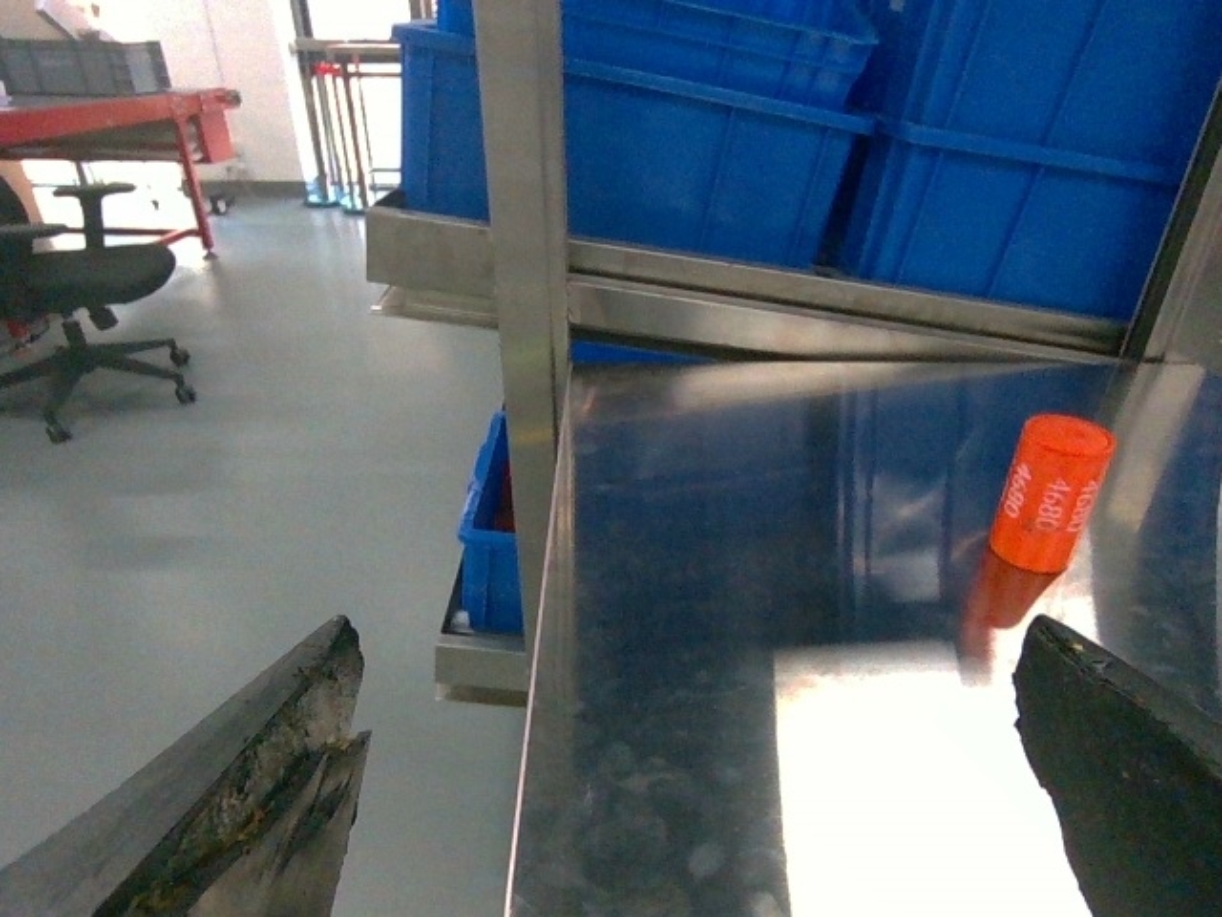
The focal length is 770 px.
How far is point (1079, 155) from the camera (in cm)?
71.5
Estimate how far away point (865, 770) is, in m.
0.326
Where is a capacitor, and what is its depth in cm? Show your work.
Pixel: (1051, 493)
Edges: (1024, 569), (1075, 417)
Apparent size = √((1075 − 1024)² + (569 − 417)²) = 160 px
Physical size ≈ 9.4 cm
Depth = focal length × physical size / apparent size = 770 × 9.4 / 160 = 45.2 cm
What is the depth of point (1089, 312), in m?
0.800
